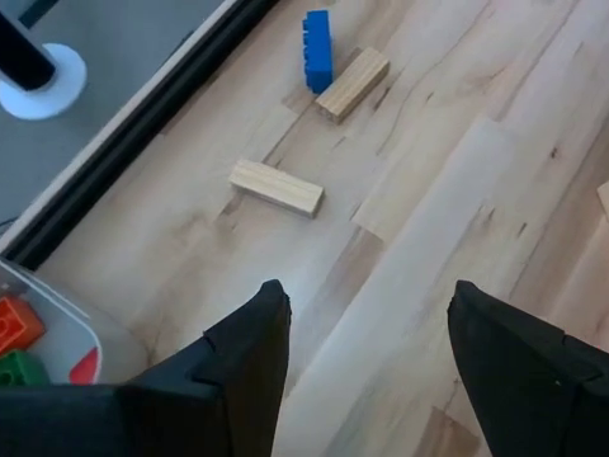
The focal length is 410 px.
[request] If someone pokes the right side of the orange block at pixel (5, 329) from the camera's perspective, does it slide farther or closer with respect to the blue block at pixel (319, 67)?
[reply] Farther
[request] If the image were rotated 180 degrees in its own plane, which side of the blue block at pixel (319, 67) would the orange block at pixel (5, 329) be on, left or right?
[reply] Right
